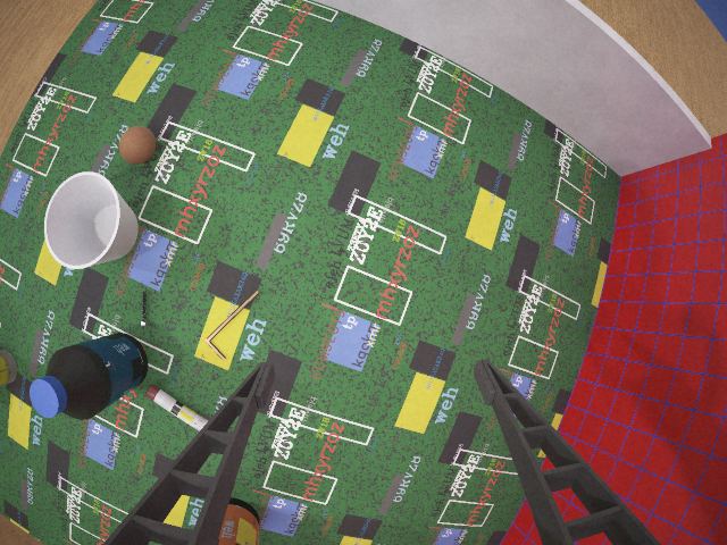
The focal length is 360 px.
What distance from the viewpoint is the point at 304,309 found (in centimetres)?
37.5

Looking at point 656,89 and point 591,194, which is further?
point 591,194

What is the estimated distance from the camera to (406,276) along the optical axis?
40.0cm

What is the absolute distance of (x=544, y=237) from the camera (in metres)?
0.443

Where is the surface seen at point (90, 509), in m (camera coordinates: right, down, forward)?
(-0.358, 0.310, 0.302)

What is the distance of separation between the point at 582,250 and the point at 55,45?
1746mm

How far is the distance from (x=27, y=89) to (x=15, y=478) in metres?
1.334

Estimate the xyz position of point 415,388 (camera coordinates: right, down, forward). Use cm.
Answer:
(5.9, 13.4, 39.7)

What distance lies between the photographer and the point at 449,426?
0.405m

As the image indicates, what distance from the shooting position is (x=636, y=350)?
0.364 m

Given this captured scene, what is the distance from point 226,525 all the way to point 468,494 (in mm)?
309

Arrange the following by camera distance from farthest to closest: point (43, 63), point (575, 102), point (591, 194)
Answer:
point (43, 63) → point (591, 194) → point (575, 102)

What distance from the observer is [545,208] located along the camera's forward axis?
446 mm

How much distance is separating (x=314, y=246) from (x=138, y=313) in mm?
209

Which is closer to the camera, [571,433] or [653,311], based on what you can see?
[653,311]

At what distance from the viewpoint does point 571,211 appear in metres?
0.457

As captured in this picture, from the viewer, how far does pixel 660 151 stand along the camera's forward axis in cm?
37.9
